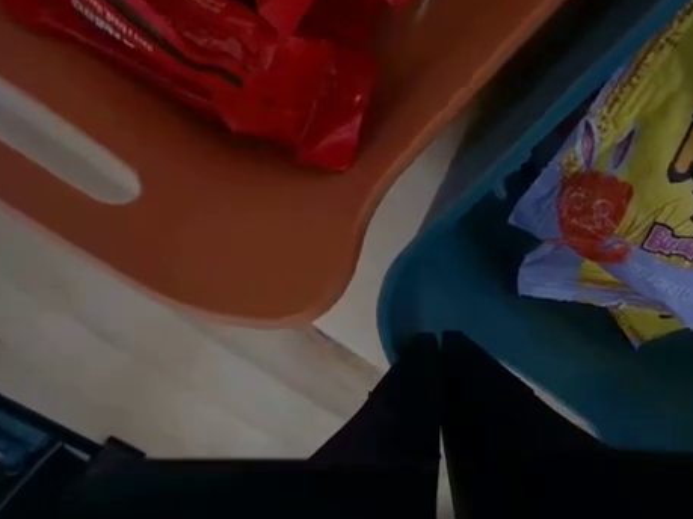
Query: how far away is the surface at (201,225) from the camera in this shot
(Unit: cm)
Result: 12.1 cm
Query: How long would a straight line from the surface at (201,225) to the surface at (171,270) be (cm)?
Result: 1.5 cm
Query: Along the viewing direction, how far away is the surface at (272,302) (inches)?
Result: 4.3 in
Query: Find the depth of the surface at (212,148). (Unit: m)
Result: 0.134 m
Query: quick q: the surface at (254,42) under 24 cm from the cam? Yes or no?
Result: yes
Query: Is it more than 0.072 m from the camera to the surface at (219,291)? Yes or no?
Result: yes
